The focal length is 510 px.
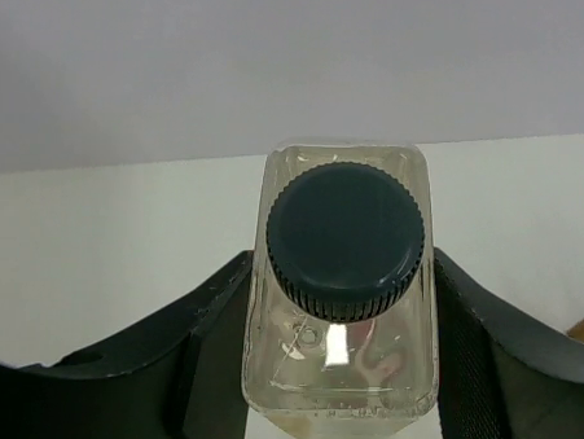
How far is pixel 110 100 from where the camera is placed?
2.058 feet

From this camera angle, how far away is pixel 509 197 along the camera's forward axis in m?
0.68

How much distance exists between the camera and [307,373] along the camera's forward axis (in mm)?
122

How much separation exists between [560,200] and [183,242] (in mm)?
512

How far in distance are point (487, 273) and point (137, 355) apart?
0.60 m

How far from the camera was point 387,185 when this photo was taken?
115 mm

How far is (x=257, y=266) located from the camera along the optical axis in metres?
0.13

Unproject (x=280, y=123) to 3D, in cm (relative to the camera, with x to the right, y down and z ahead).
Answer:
(-1.5, -12.9, 67.9)

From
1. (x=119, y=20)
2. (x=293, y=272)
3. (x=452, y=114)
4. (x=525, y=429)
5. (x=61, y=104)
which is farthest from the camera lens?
(x=452, y=114)

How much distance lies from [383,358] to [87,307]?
0.55 m

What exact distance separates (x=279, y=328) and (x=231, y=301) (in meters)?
0.02

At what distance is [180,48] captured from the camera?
57.1 cm

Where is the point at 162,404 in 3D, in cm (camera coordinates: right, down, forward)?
(-1.8, 2.6, 7.4)

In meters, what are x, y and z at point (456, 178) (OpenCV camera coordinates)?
(0.234, -0.059, 0.700)

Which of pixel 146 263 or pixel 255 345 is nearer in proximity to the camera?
pixel 255 345

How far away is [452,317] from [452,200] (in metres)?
0.60

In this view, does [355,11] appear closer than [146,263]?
Yes

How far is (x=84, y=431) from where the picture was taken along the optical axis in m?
0.06

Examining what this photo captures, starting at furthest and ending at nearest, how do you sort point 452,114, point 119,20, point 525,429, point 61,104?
point 452,114
point 61,104
point 119,20
point 525,429

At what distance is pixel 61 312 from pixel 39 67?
0.904 ft

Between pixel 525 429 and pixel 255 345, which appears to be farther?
pixel 255 345

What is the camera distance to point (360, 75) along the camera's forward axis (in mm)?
619

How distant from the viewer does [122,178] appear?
70.9 centimetres
